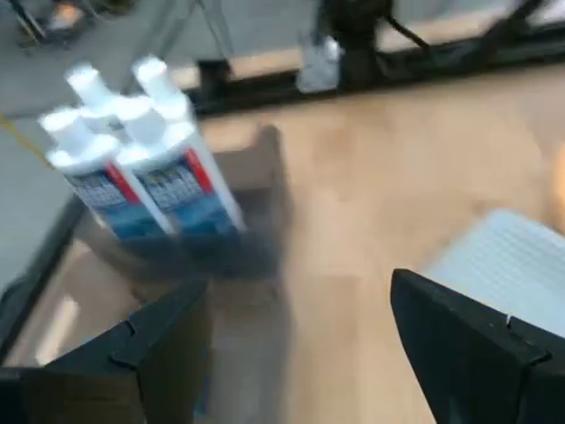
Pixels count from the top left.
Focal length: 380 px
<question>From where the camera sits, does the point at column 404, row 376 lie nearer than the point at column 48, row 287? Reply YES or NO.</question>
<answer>YES</answer>
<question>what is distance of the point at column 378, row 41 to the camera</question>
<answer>Roughly 498 mm</answer>
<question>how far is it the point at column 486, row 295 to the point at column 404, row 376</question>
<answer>Roughly 86 mm</answer>
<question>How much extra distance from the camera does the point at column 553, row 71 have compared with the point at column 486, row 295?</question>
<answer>Roughly 180 mm</answer>
